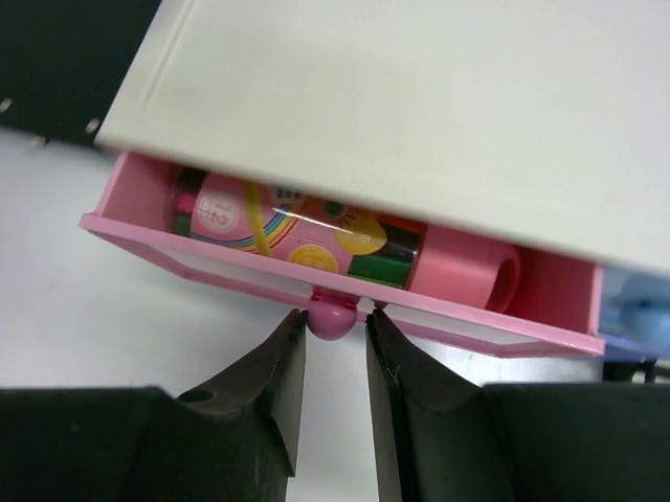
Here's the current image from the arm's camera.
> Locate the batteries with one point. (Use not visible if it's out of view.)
not visible
> Do you have the pink case in sight? Answer yes or no.
yes
> How much further away from here is the blue drawer at (x=639, y=314) than point (x=655, y=151)? (Use not visible if it's out of view.)
~2.6 centimetres
